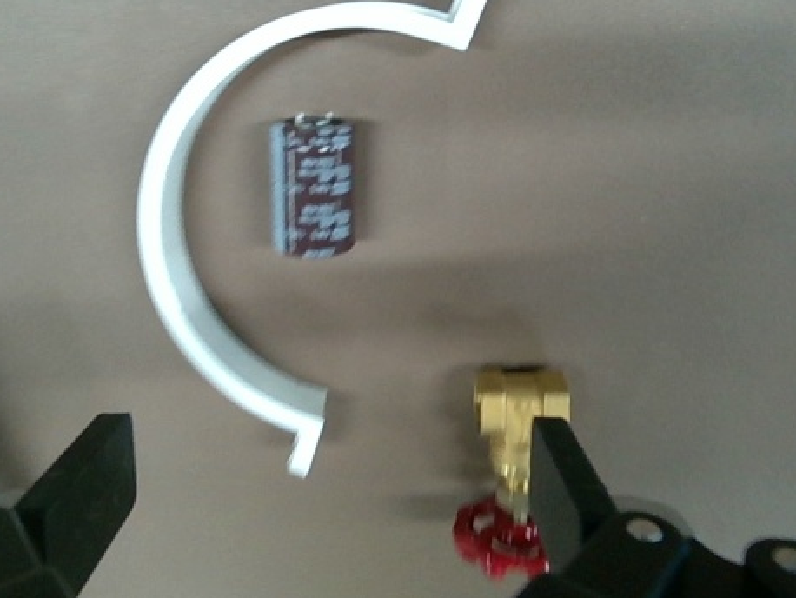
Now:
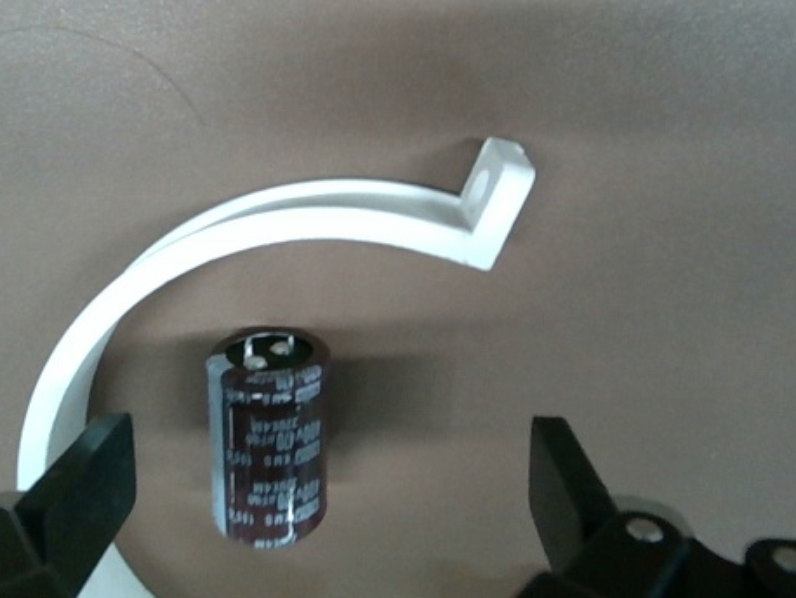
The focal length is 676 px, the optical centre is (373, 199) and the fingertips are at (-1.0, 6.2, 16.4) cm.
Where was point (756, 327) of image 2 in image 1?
[673, 115]
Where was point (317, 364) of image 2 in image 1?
[347, 124]
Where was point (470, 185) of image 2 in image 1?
[454, 2]
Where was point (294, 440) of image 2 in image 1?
[331, 175]
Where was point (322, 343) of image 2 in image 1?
[352, 120]
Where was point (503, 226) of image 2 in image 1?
[474, 15]
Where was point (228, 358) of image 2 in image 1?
[285, 123]
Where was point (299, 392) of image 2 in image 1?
[334, 139]
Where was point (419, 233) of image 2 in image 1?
[415, 23]
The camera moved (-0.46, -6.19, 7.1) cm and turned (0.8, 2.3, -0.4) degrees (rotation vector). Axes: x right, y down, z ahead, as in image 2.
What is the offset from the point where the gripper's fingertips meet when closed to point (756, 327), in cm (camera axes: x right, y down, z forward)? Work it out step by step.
Match in image 1: (673, 115)
Lens distortion: small
Corrected for the turn = (673, 115) rotated by (-0.8, -2.3, 0.4) degrees = (641, 128)
Shift in y = 128 - 327 = -199 px
Pixels from centre = 128 - 199 = -71 px
Depth = (focal length × move down - pixels from centre × move ahead) / shift = (676 × (-6.19) - (-71) × 7.1) / (-199) = (-4184.44 - (-504.1)) / (-199) = -3680.34 / (-199) = 18.5 cm
Right of the camera ≈ 10.6 cm
Down from the camera ≈ 3.6 cm
From the fingertips = (right, down, depth) - fingertips = (10.6, 3.6, 18.5) - (-1.0, 6.2, 16.4) = (11.6, -2.6, 2.1) cm
Between the fingers? no
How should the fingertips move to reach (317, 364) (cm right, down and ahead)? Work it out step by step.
Match in image 1: (347, 124)
Lens distortion: small
Corrected for the turn = (347, 124) rotated by (-0.8, -2.3, 0.4) degrees = (320, 133)
Shift in y = 133 - 364 = -231 px
Pixels from centre = 133 - 199 = -66 px
Depth = (focal length × move down - pixels from centre × move ahead) / shift = (676 × (-6.19) - (-66) × 7.1) / (-231) = (-4184.44 - (-468.6)) / (-231) = -3715.84 / (-231) = 16.1 cm
Right of the camera = (x - centre x) × depth / focal length = (317 - 373) × 16.1 / 676 = -1.3 cm
Down from the camera = (y - centre y) × depth / focal length = (364 - 199) × 16.1 / 676 = 3.9 cm
From the fingertips = (right, down, depth) - fingertips = (-1.3, 3.9, 16.1) - (-1.0, 6.2, 16.4) = (-0.3, -2.3, -0.3) cm
Between the fingers? no
